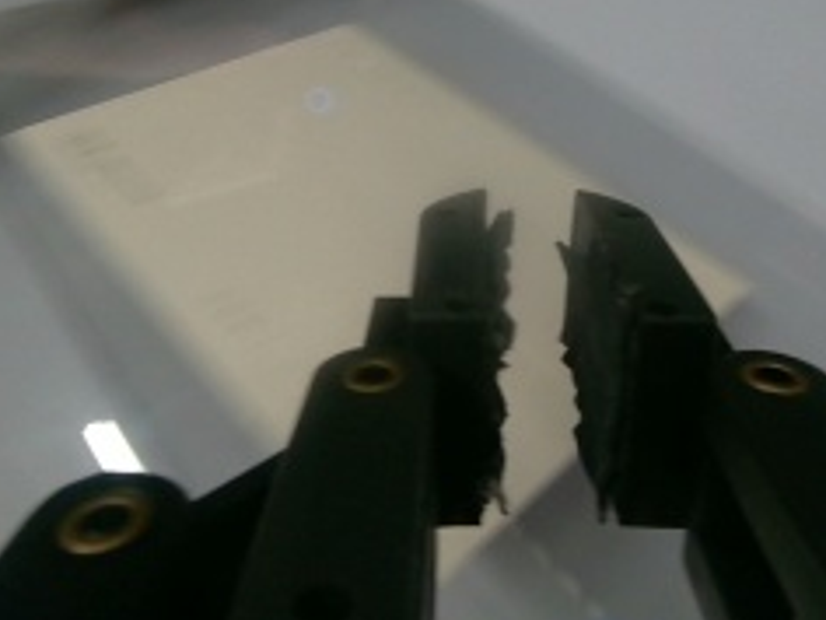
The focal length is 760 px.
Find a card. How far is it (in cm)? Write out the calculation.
Position in the image: (239, 208)
Endpoints: (207, 374), (497, 120)
Size in the image = sqrt((497 - 207)^2 + (374 - 120)^2) = 386 px
True size: about 14.0 cm
Distance from the camera = focal length * true size / size in the image = 760 * 14.0 / 386 = 27.6 cm
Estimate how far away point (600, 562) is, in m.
0.200
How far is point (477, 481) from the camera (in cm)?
7.4
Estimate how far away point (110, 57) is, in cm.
35.1
